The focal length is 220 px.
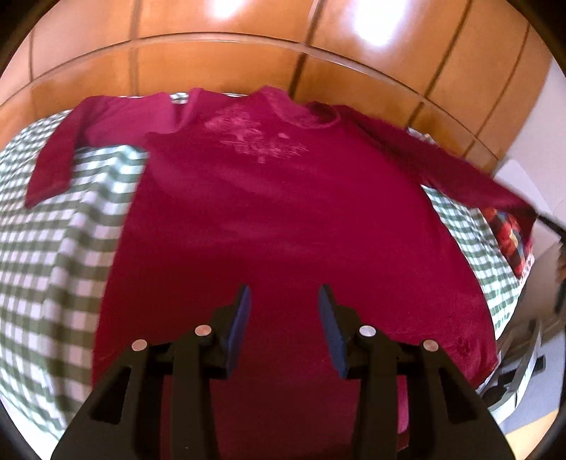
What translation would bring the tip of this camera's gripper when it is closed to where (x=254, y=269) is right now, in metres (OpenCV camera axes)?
(-0.021, -0.011, 0.031)

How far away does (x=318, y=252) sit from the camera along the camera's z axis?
0.611ft

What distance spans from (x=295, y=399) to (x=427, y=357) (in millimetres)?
93

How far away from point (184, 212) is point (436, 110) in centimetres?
77.0

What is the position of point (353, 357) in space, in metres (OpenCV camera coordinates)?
(0.025, 0.042, 0.067)

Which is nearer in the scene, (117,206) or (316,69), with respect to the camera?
(117,206)

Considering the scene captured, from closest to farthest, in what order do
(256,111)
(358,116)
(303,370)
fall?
1. (303,370)
2. (256,111)
3. (358,116)

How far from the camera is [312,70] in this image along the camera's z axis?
15.66 inches

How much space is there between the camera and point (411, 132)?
1.793ft

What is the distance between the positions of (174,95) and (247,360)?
46.1cm

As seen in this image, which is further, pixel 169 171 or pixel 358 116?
pixel 358 116

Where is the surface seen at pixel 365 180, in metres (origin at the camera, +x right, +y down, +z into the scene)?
(0.112, -0.077, 0.272)

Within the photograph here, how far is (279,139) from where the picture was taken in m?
0.273

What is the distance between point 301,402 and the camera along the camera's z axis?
0.111m

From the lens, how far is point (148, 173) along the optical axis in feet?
0.618

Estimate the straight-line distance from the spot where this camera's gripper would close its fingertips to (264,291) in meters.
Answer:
0.027

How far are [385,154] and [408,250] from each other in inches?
8.35

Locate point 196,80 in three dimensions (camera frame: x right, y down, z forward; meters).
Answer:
(-0.196, -0.362, 0.375)

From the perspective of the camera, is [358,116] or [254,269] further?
[358,116]

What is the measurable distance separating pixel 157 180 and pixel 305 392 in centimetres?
22.2

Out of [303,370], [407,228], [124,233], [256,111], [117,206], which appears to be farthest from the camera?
[256,111]

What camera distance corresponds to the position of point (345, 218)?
0.721 feet

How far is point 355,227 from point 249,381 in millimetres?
171

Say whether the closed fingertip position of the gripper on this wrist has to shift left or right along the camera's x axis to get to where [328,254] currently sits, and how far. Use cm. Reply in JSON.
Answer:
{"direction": "right", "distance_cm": 4.0}

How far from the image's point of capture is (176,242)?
15.5cm

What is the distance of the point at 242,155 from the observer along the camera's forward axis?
0.765 ft

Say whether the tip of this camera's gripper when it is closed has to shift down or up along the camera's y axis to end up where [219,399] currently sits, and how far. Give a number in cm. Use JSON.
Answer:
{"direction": "down", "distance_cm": 6.4}
